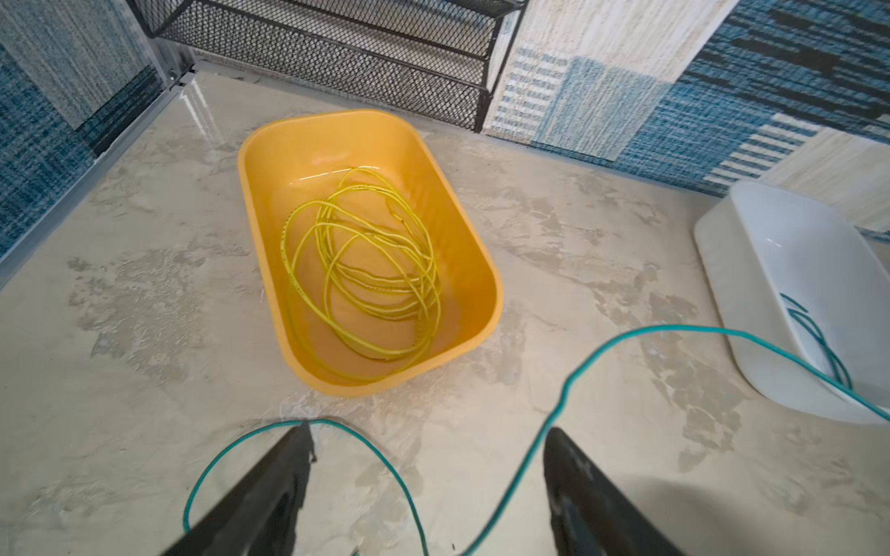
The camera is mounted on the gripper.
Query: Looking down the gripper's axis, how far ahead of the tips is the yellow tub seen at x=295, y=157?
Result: I'd say 10.4 inches.
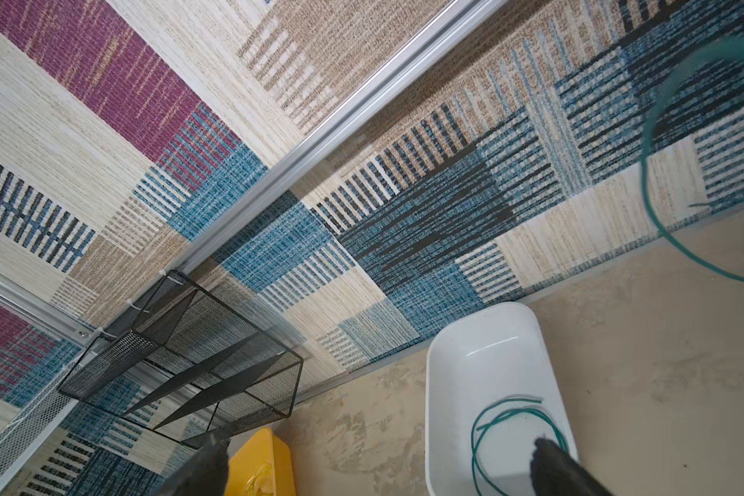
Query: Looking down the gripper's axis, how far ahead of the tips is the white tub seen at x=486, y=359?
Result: I'd say 13.0 inches.
